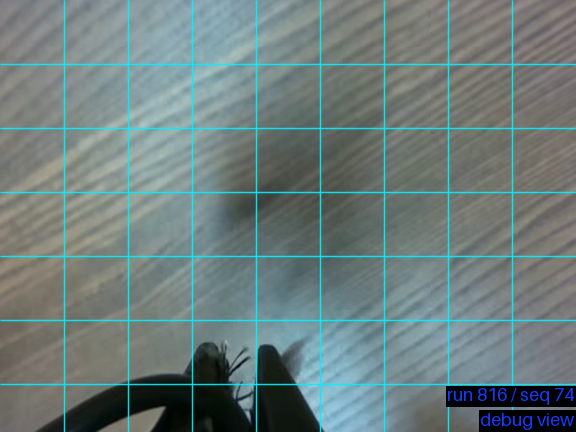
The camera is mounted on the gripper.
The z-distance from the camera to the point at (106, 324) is 257 mm.
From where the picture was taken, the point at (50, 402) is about 267 mm away.
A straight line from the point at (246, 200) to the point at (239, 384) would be 116 mm long.
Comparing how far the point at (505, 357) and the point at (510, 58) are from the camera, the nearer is the point at (510, 58).
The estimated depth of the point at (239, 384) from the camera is 274 mm.
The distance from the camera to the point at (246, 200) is 245 mm.
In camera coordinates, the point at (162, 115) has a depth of 230 mm.
